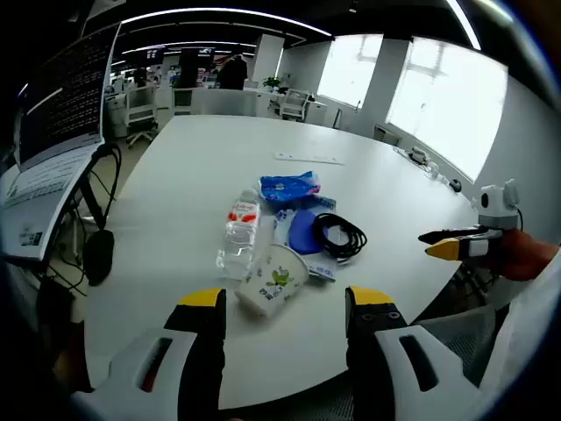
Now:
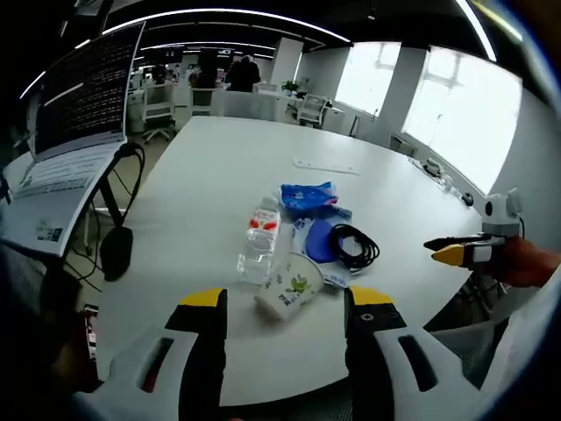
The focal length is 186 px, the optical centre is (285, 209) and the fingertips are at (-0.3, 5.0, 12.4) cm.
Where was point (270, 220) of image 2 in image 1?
[248, 212]
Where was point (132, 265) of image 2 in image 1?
[114, 268]
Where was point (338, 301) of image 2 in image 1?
[325, 293]
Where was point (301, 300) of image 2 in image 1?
[285, 294]
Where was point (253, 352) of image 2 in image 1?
[242, 350]
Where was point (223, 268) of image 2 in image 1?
[202, 266]
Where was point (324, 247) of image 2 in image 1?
[308, 238]
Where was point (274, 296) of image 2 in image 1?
[255, 291]
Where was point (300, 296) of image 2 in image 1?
[282, 289]
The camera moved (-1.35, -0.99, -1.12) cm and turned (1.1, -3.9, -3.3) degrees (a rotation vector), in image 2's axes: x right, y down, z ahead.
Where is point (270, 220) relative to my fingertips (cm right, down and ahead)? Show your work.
In image 1: (248, 212)
Lens distortion: small
Corrected for the turn = (248, 212) rotated by (-1.1, 3.9, 3.3) degrees = (261, 214)
Disparity in x = 261 - 270 = -9 px, too small to triangulate
Depth by eye ≈ 29.7 cm
Right of the camera = (x - centre x) * depth / focal length = (270 - 285) * 29.7 / 186 = -2.4 cm
Down from the camera = (y - centre y) * depth / focal length = (220 - 209) * 29.7 / 186 = 1.8 cm
From the fingertips = (right, down, depth) - fingertips = (-2.4, 1.8, 29.7) - (-0.3, 5.0, 12.4) = (-2.1, -3.2, 17.3) cm
Would the fingertips close on that exact spot? no
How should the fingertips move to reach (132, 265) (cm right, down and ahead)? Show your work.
In image 1: (114, 268)
Lens distortion: too large to triangulate
Depth by eye ≈ 21.5 cm
Right of the camera ≈ -25.0 cm
Down from the camera ≈ 9.2 cm
From the fingertips = (right, down, depth) - fingertips = (-25.0, 9.2, 21.5) - (-0.3, 5.0, 12.4) = (-24.7, 4.2, 9.1) cm
Would the fingertips close on that exact spot? no
